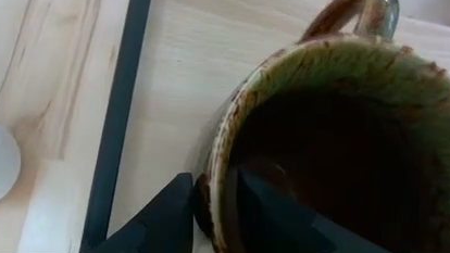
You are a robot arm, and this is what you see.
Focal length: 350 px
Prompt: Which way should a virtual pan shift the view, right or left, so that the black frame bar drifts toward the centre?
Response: left

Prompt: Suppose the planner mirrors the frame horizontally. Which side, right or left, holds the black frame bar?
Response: right

